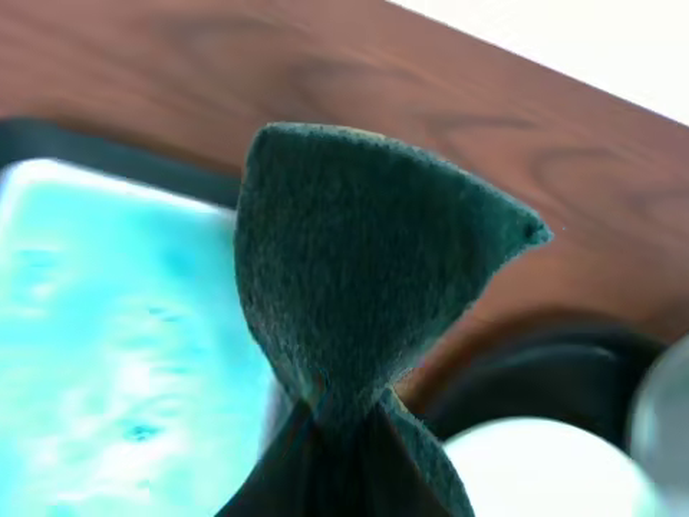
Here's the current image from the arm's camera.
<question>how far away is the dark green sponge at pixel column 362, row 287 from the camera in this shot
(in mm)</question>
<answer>Around 87 mm.</answer>
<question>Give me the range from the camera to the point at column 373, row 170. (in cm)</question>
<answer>About 9.2 cm.</answer>
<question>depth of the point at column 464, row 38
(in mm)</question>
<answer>385 mm, roughly.</answer>
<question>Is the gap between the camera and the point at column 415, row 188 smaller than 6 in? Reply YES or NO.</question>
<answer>YES</answer>
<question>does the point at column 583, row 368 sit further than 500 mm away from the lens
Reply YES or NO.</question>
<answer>NO</answer>
